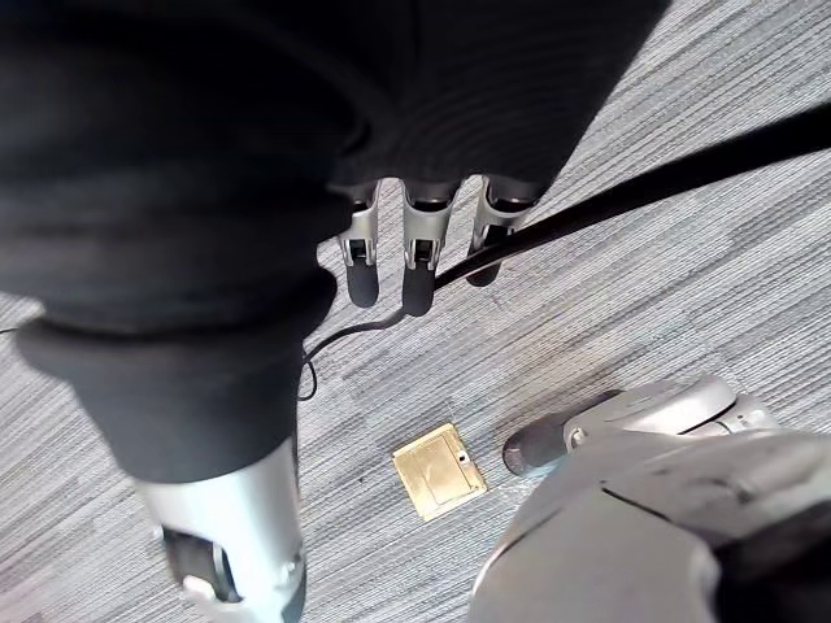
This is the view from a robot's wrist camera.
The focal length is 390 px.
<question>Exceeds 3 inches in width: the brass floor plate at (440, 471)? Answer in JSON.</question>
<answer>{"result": true}</answer>
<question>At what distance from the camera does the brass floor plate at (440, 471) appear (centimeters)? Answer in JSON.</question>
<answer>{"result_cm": 58.3}</answer>
